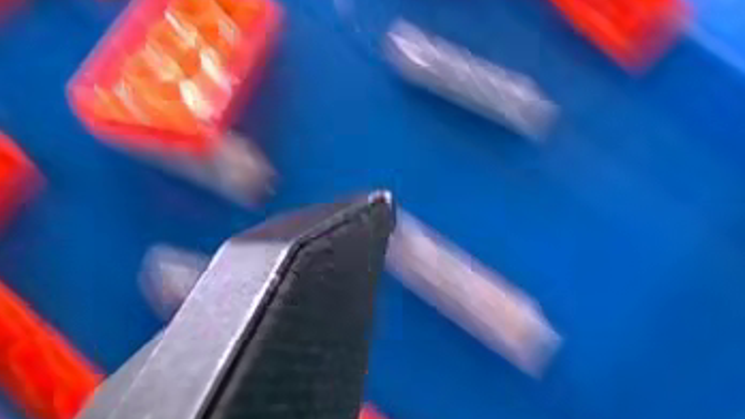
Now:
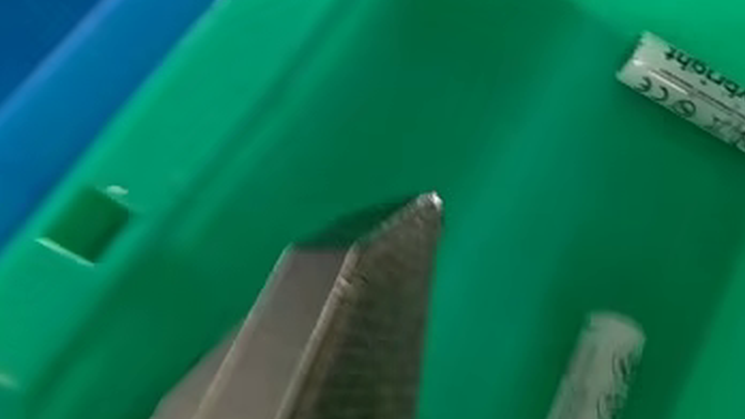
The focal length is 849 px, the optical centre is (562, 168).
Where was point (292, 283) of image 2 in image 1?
on the gripper
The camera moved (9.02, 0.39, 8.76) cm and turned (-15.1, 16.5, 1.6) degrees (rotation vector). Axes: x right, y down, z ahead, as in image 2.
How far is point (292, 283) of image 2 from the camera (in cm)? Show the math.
Match in image 1: it moves with the camera, so can't triangulate
Depth ≈ 7.0 cm
